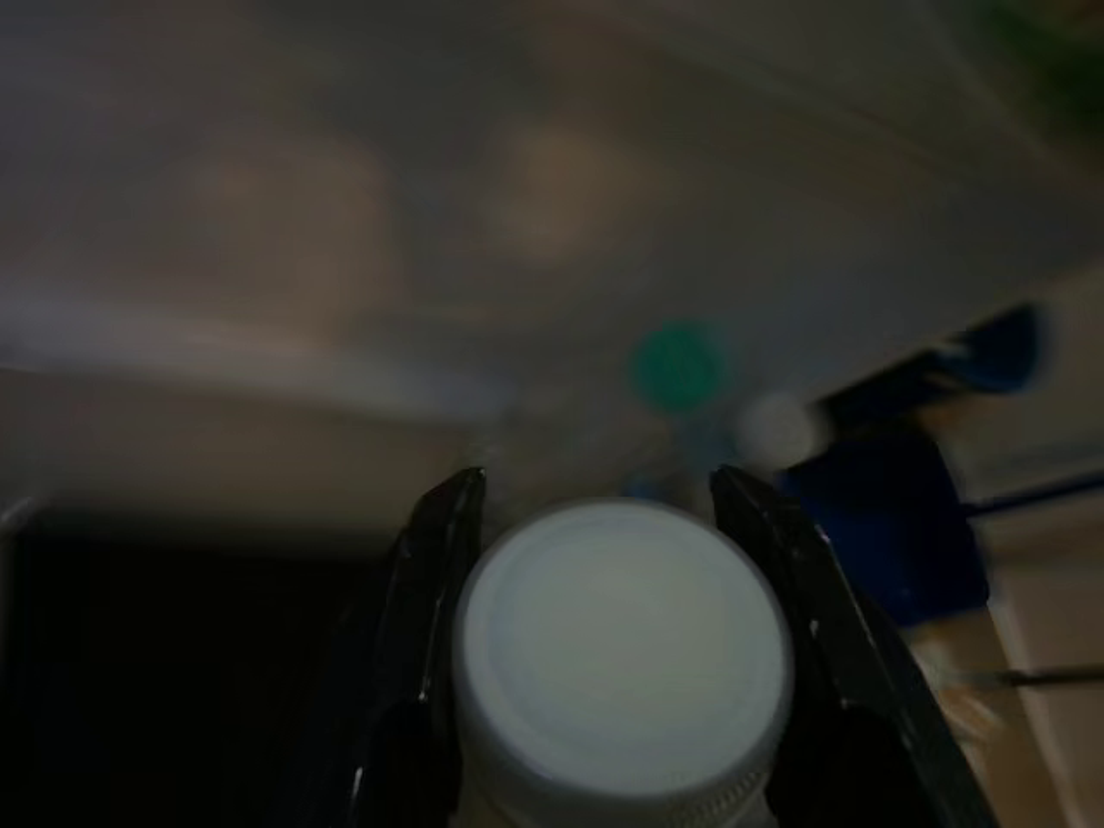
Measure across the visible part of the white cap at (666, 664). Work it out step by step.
Real size ≈ 3.3 cm
Opposite edges: (456, 664), (789, 664)
Apparent size = 789 − 456 = 333 px
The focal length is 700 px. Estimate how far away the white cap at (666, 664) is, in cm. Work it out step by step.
Distance = focal length × real size ÷ apparent size = 700 × 3.3 ÷ 333 = 6.9 cm
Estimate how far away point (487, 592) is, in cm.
7.4
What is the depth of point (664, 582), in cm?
7.6
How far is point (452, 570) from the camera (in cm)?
8.0
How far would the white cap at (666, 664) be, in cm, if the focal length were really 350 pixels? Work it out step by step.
Distance = focal length × real size ÷ apparent size = 350 × 3.3 ÷ 333 = 3.5 cm
